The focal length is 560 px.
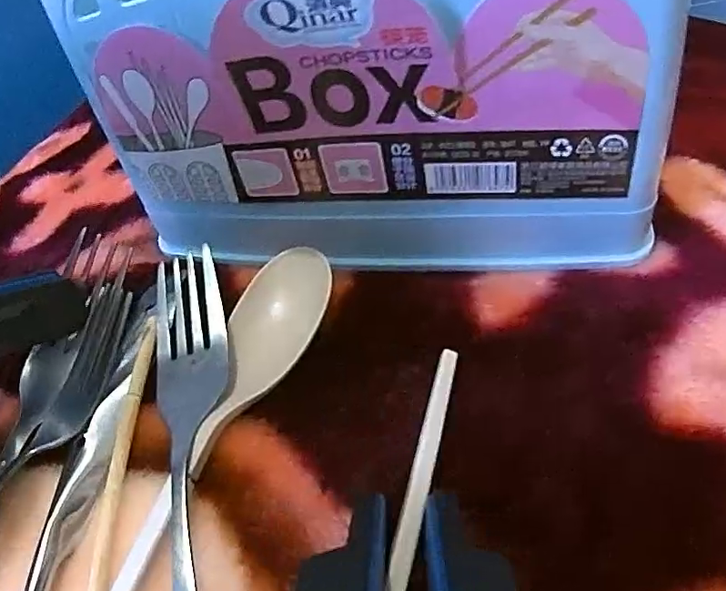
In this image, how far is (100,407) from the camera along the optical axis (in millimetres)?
156

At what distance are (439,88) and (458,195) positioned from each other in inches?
1.44

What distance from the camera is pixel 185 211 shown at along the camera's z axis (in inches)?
7.73

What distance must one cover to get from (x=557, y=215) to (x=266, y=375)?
0.322ft

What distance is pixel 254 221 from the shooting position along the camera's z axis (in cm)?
18.9

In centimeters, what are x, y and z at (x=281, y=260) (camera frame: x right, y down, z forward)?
(-2.6, -1.1, 17.6)

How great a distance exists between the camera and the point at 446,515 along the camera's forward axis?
10.4 centimetres

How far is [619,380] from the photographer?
13.5 cm

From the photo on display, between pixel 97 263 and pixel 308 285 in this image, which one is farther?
pixel 97 263

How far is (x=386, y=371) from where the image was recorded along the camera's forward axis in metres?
0.150

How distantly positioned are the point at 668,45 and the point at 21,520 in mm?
225

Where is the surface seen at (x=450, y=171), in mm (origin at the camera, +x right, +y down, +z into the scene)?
(25, -36, 157)

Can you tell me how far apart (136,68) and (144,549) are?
0.442 ft

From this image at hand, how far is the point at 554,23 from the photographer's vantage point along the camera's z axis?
0.385 feet

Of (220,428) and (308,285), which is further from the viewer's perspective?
(308,285)

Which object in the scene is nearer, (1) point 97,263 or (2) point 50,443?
(2) point 50,443

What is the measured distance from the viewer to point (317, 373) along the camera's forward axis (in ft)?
0.503

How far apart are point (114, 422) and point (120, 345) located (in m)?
0.029

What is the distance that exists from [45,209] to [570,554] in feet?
0.968

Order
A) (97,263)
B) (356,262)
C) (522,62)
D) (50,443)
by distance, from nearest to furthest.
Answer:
1. (522,62)
2. (50,443)
3. (356,262)
4. (97,263)

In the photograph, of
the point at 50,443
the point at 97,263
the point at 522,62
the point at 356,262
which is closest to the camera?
the point at 522,62

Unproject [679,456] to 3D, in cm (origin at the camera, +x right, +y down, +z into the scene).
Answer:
(7.7, 3.8, 11.6)

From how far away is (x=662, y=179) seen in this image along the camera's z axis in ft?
0.638
